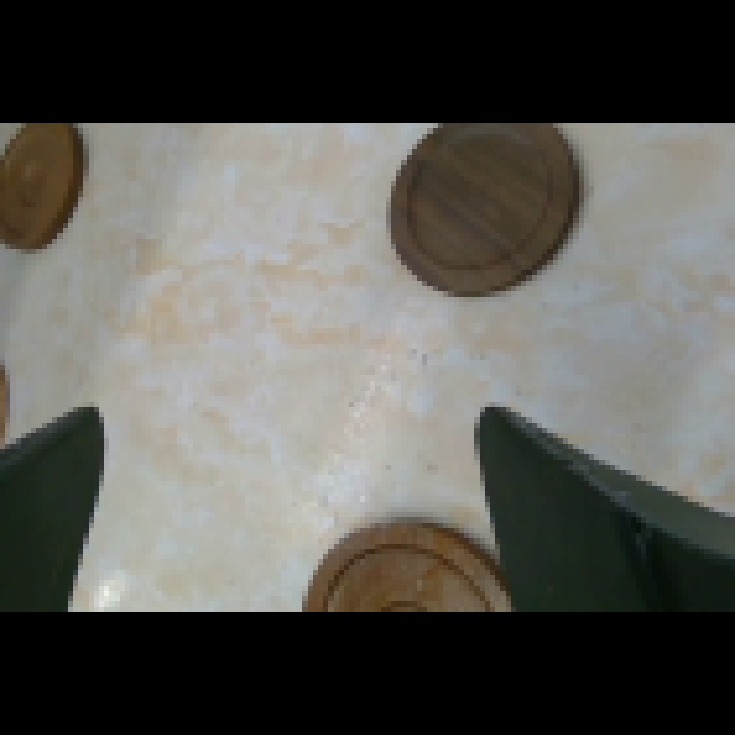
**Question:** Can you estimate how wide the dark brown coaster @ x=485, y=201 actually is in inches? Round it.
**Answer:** 4

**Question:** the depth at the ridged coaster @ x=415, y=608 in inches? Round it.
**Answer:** 11

